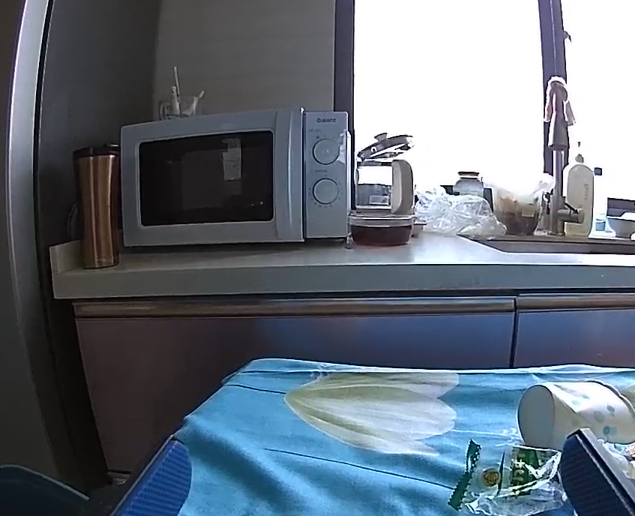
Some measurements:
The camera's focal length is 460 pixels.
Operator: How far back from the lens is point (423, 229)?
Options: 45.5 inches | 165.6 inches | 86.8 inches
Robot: 45.5 inches
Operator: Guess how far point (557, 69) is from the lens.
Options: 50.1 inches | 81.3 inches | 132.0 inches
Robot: 50.1 inches
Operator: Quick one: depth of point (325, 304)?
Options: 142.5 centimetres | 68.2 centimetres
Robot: 68.2 centimetres
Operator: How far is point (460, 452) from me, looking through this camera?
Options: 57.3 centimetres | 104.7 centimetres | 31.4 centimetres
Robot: 31.4 centimetres
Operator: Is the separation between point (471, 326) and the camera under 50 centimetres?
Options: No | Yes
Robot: No
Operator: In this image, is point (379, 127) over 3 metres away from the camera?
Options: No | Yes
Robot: No
